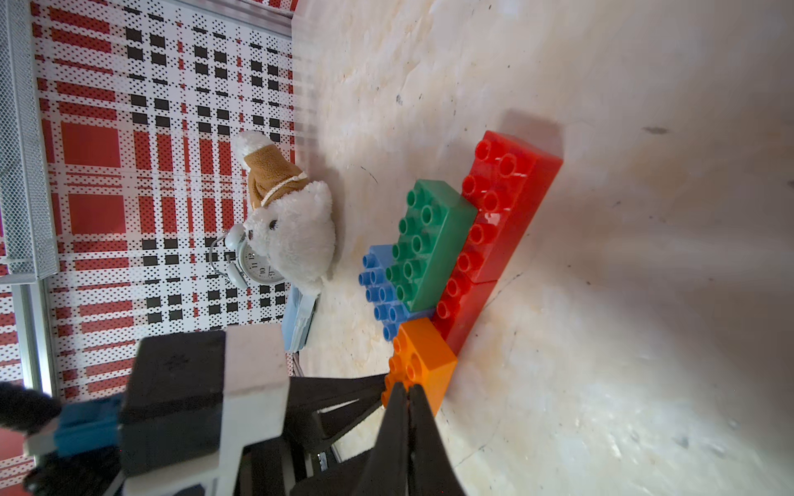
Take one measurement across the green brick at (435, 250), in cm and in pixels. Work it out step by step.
True size ≈ 3.5 cm
Edges: (400, 235), (456, 259)
Size in pixels = √((456 − 400)² + (259 − 235)²) = 61 px
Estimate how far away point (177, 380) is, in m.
0.086
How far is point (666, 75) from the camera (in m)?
0.091
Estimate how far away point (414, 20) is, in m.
0.211
